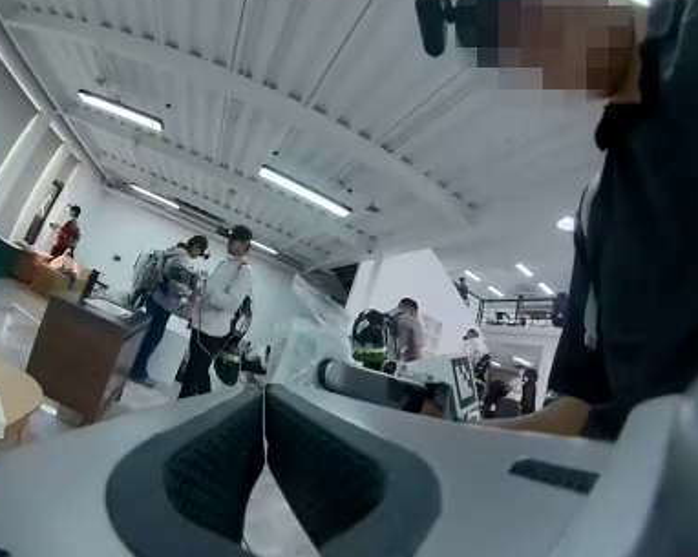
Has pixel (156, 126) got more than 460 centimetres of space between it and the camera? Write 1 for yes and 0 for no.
0
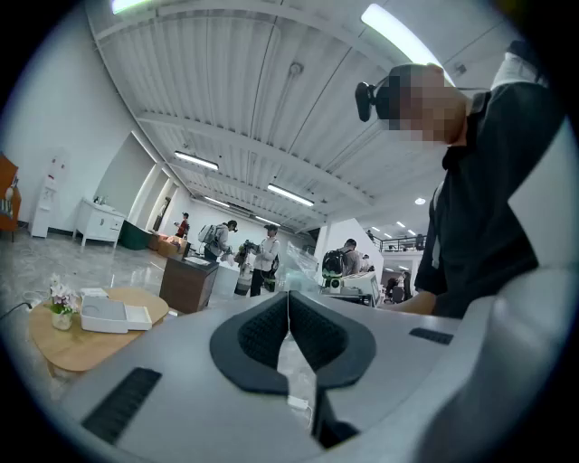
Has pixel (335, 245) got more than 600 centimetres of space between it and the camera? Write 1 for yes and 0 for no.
0
